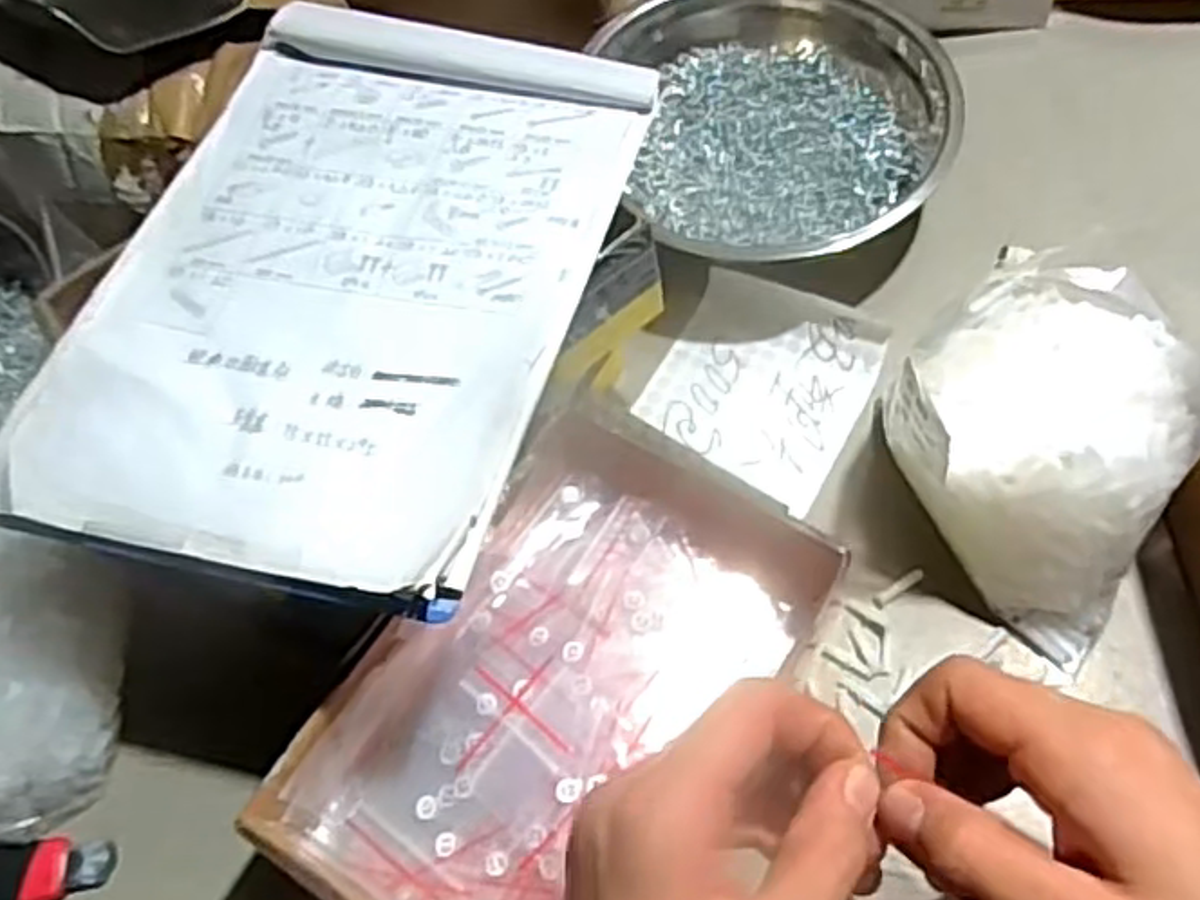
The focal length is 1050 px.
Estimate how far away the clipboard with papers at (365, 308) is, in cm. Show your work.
Edges: (435, 24), (213, 568)
True size: about 27.4 cm
Size in pixels = sqrt((435 - 213)^2 + (568 - 24)^2) = 588 px
Distance from the camera = focal length * true size / size in pixels = 1050 * 27.4 / 588 = 48.9 cm
